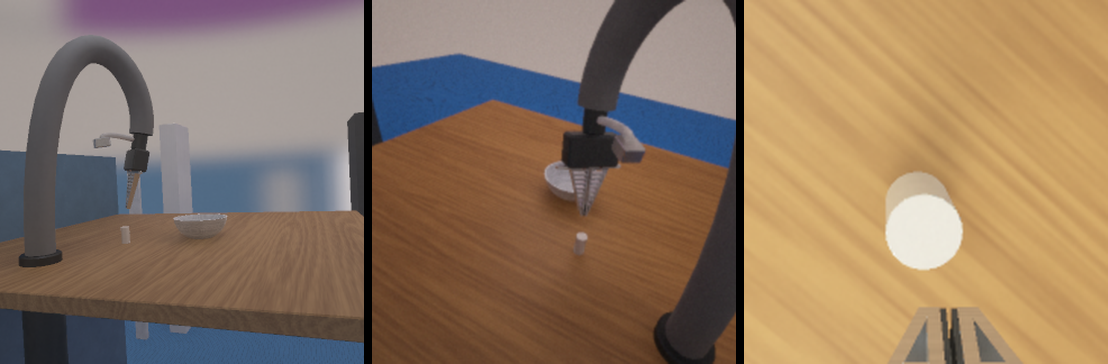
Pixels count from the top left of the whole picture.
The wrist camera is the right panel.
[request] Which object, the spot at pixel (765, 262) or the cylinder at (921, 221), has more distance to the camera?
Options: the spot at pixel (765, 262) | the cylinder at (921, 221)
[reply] the spot at pixel (765, 262)
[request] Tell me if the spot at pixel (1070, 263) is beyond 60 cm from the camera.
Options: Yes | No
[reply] No
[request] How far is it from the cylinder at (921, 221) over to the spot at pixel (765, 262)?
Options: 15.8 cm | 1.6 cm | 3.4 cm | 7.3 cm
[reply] 7.3 cm
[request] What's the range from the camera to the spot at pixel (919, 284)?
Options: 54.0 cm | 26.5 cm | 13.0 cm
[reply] 26.5 cm
